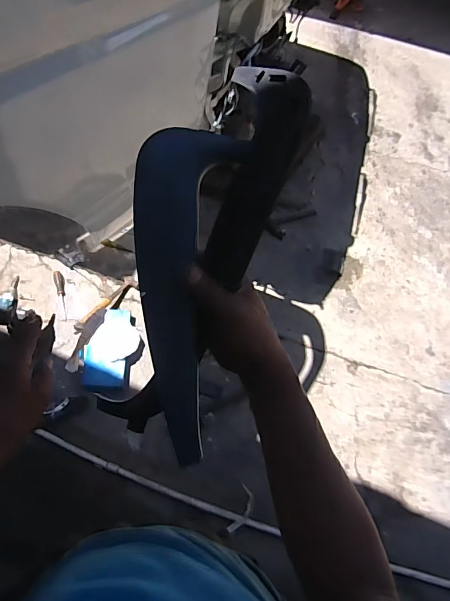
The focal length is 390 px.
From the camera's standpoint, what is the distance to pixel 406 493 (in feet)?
4.63

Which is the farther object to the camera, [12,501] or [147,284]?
[12,501]

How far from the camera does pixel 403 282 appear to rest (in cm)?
182.5

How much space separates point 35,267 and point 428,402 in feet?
5.38

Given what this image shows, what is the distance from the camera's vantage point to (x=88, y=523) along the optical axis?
49.00 inches

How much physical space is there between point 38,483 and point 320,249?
146.1cm

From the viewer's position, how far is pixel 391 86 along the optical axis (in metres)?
2.40

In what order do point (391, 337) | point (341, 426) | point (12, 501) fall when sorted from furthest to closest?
point (391, 337), point (341, 426), point (12, 501)

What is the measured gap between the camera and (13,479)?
1.30 metres

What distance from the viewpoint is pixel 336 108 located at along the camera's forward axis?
2184 mm

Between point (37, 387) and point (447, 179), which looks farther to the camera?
point (447, 179)

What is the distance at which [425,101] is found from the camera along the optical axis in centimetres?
238.8

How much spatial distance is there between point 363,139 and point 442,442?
1.54 metres

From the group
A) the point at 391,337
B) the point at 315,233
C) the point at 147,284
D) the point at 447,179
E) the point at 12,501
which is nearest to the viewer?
the point at 147,284

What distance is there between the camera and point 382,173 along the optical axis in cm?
210.1

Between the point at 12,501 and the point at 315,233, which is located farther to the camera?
the point at 315,233

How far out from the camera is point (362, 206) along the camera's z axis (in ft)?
6.53

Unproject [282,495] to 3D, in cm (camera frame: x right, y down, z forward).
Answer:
(5.4, 19.2, 41.3)

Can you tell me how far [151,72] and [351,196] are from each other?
1.15 m

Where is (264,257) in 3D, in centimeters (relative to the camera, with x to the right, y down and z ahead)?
(16.4, -20.3, 175.7)

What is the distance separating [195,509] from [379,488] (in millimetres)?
623

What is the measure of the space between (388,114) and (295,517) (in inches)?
97.23

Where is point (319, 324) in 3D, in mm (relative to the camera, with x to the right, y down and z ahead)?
(378, 88, 1668)
